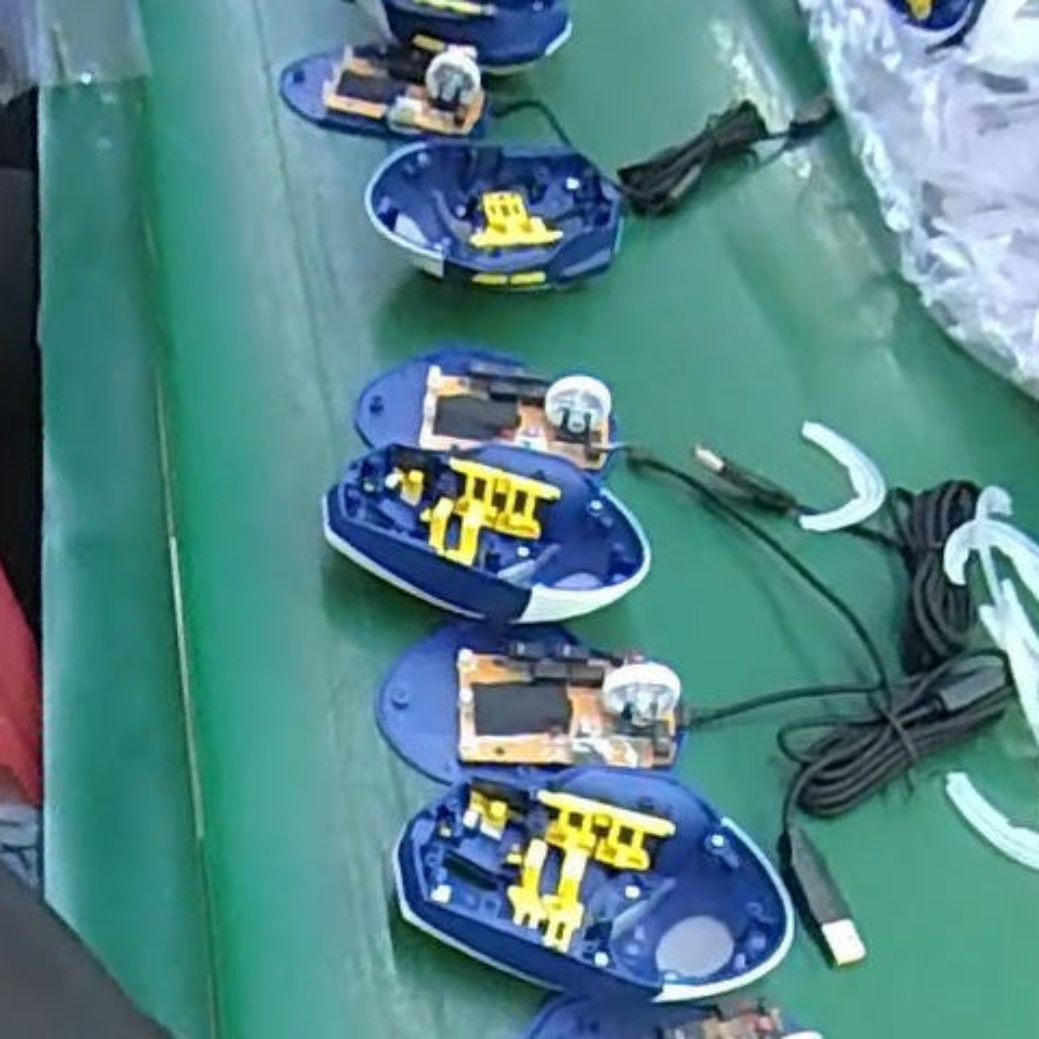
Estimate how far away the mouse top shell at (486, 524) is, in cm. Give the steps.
Edge pixels: (322, 534), (645, 534)
Actual span ≈ 12.6 cm
Span in the image = 645 - 322 = 323 px
Focal length ≈ 1230 px
Depth = focal length * actual span / span in the image = 1230 * 12.6 / 323 = 48.0 cm
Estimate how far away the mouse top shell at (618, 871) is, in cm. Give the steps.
Edge pixels: (392, 868), (793, 906)
Actual span ≈ 13.1 cm
Span in the image = sqrt((793 - 392)^2 + (906 - 868)^2) = 403 px
Depth = focal length * actual span / span in the image = 1230 * 13.1 / 403 = 40.0 cm
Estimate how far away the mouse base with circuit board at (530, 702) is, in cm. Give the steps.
Edge pixels: (376, 706), (681, 688)
Actual span ≈ 11.1 cm
Span in the image = sqrt((681 - 376)^2 + (706 - 688)^2) = 306 px
Depth = focal length * actual span / span in the image = 1230 * 11.1 / 306 = 44.6 cm
